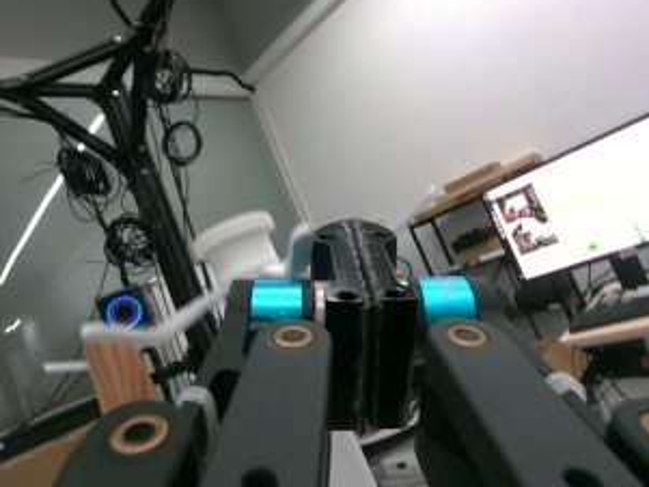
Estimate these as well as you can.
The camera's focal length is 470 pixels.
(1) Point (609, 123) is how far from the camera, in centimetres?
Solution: 242.5
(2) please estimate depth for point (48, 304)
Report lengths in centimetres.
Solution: 244.0
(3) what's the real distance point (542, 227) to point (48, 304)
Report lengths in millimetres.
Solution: 2392
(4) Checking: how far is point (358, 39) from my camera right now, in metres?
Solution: 3.278
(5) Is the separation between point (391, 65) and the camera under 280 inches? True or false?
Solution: true
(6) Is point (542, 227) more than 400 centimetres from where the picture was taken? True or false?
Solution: false
